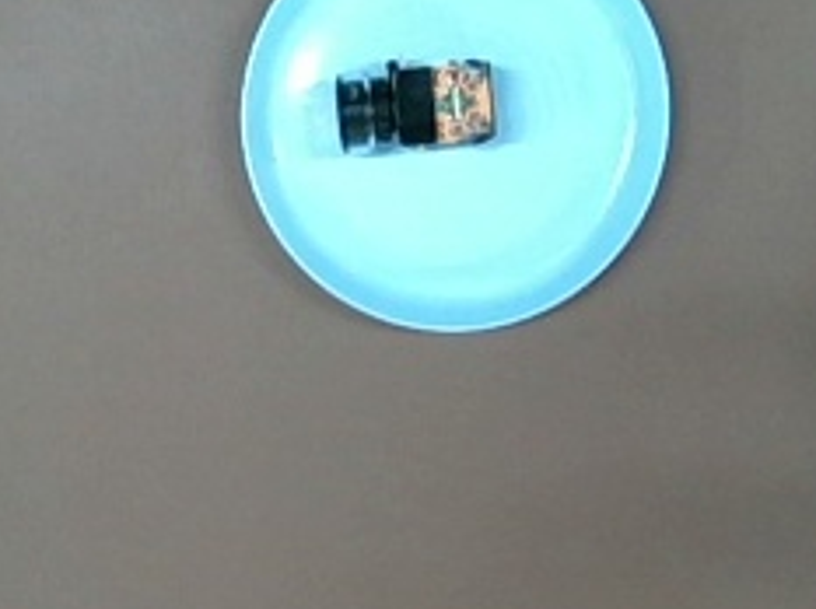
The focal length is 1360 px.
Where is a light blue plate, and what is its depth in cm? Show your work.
Pixel: (439, 239)
Endpoints: (243, 115), (667, 115)
Size in the image = 667 - 243 = 424 px
Physical size: about 18.5 cm
Depth = focal length * physical size / size in the image = 1360 * 18.5 / 424 = 59.3 cm
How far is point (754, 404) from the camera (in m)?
0.63
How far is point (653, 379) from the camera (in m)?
0.63
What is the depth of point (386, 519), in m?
0.64
